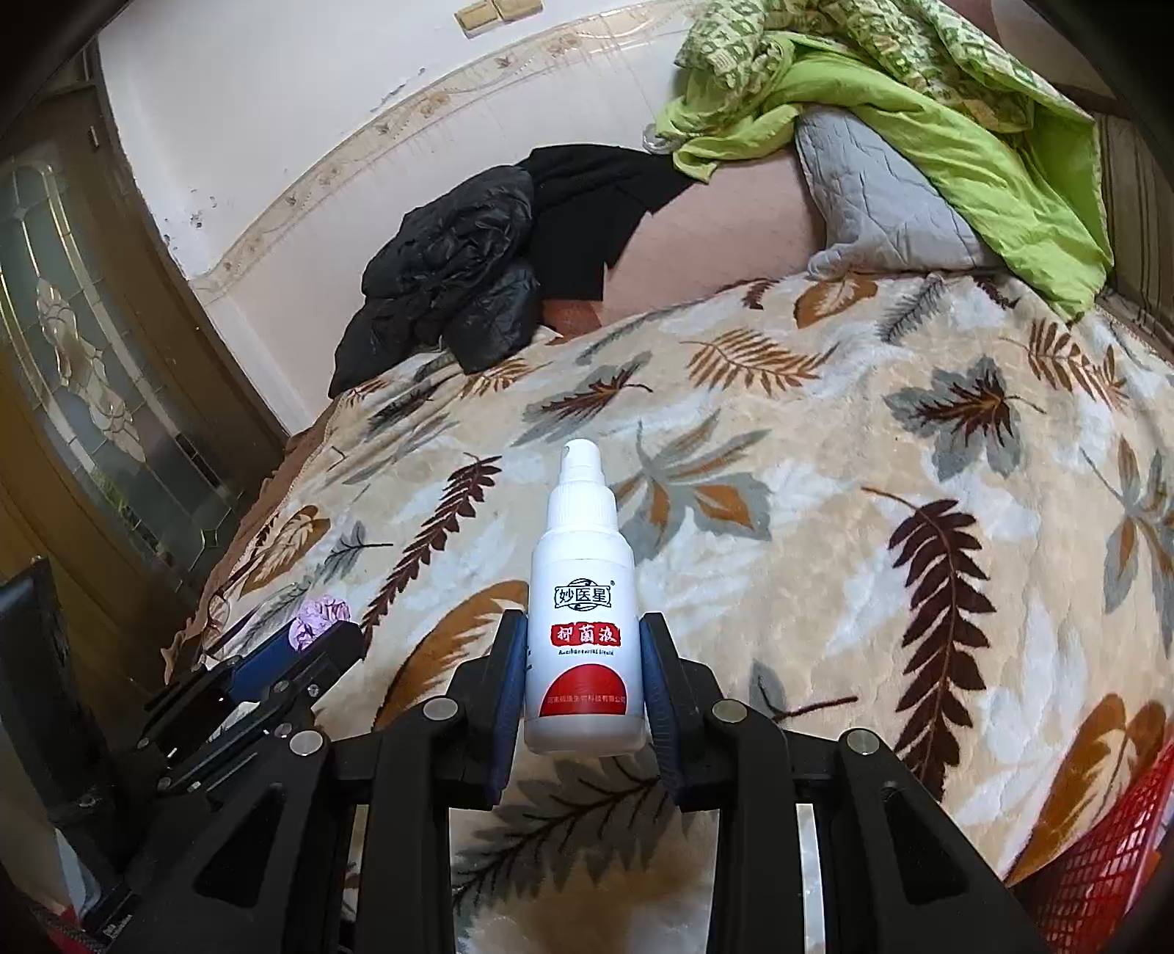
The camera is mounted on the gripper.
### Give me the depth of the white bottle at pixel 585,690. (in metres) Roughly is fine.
0.10 metres.

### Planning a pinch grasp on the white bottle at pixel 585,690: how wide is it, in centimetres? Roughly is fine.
3 centimetres.

